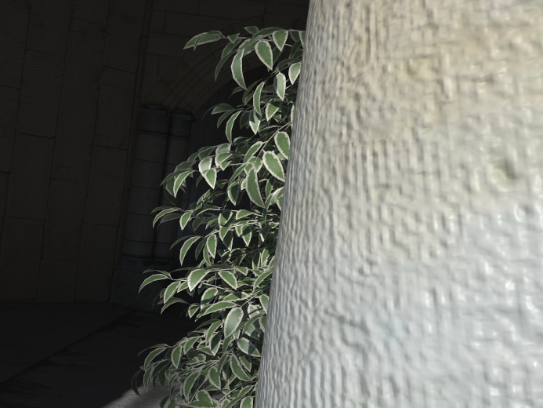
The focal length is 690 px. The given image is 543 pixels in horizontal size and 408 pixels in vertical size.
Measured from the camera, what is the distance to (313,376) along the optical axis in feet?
0.73

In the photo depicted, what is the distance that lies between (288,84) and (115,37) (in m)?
5.11

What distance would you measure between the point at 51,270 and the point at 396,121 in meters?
5.94

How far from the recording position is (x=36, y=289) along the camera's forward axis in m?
5.75

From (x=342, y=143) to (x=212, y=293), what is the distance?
49.9 inches

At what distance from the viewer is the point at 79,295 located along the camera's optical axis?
5979mm

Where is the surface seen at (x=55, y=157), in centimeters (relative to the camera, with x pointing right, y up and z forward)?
(-179, 39, 573)

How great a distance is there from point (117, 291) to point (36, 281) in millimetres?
675

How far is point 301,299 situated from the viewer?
9.3 inches

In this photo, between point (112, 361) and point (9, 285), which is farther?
point (9, 285)

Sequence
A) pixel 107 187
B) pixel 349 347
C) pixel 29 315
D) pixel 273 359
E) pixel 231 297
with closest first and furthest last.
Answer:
pixel 349 347 → pixel 273 359 → pixel 231 297 → pixel 29 315 → pixel 107 187

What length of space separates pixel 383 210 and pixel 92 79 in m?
5.96

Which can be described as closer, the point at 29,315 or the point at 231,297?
the point at 231,297

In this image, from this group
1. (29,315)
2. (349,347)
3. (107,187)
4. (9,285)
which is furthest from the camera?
(107,187)

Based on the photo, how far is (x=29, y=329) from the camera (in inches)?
190

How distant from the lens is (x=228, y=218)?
56.4 inches

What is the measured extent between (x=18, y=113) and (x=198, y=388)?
4.69m

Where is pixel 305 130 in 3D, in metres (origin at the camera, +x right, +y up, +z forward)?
(0.01, 0.03, 0.25)

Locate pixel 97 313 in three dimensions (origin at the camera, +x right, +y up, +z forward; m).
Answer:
(-1.41, -0.89, 5.63)

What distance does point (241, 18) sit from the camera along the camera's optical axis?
590 cm

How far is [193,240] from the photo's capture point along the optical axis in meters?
1.36

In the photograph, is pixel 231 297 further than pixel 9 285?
No

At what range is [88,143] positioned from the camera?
589cm
